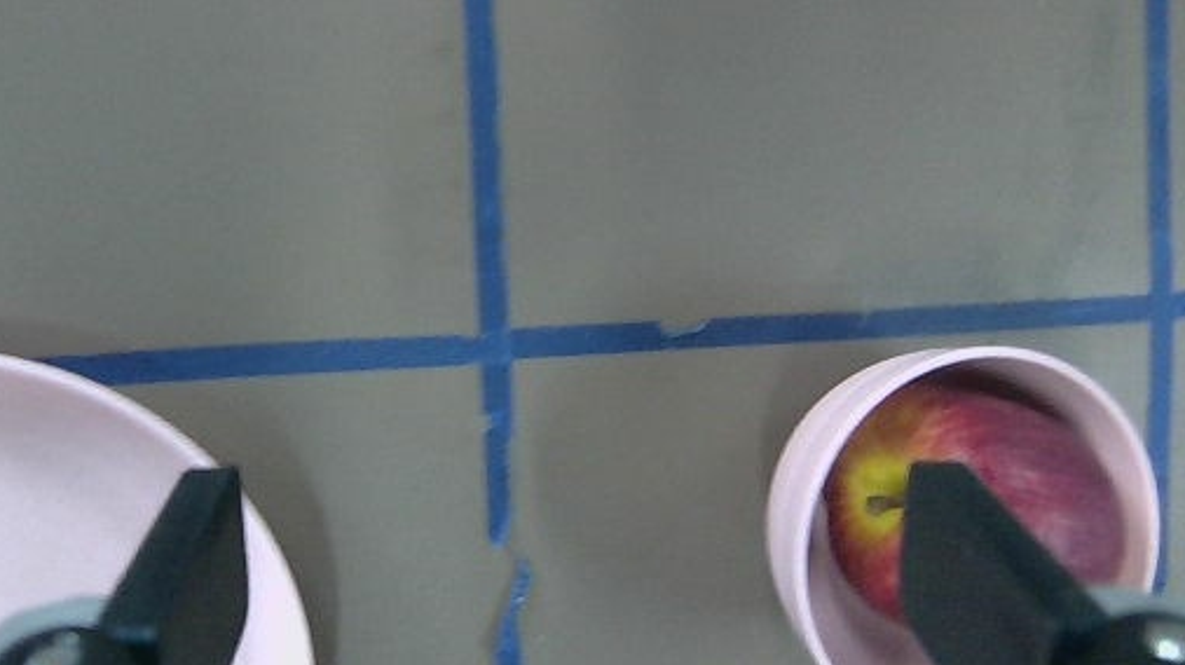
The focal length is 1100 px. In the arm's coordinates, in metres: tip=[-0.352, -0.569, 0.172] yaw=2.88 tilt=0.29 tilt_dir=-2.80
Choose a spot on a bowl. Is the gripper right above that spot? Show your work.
Bowl: at (872, 661)
Spot straight below the gripper: (403, 342)
Offset right in the picture ~ 0.137 m
Offset up in the picture ~ -0.098 m
Picture right, in the arm's axes = (cos(yaw), sin(yaw)) = (cos(2.88), sin(2.88)) = (-0.966, 0.259)
Picture up, in the arm's axes = (-sin(yaw), cos(yaw)) = (-0.259, -0.966)
Move = offset right * picture right + offset up * picture up = 0.137 * (-0.966, 0.259) + (-0.098) * (-0.259, -0.966) = (-0.107, 0.130) m
Goal = tip + move = (-0.352, -0.569) + (-0.107, 0.130) = (-0.459, -0.439) m
Length of the move = sqrt((-0.107)**2 + 0.130**2) = 0.168 m
Lined up (within 0.02 m)? 0.168 >= 0.02, so no
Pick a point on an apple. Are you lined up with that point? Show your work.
Apple: at (1022, 450)
Spot straight below the gripper: (403, 342)
Offset right in the picture ~ 0.171 m
Offset up in the picture ~ -0.031 m
Picture right, in the arm's axes = (cos(yaw), sin(yaw)) = (cos(2.88), sin(2.88)) = (-0.966, 0.259)
Picture up, in the arm's axes = (-sin(yaw), cos(yaw)) = (-0.259, -0.966)
Move = offset right * picture right + offset up * picture up = 0.171 * (-0.966, 0.259) + (-0.031) * (-0.259, -0.966) = (-0.157, 0.074) m
Goal = tip + move = (-0.352, -0.569) + (-0.157, 0.074) = (-0.509, -0.495) m
Length of the move = sqrt((-0.157)**2 + 0.074**2) = 0.174 m
Lined up (within 0.02 m)? 0.174 >= 0.02, so no
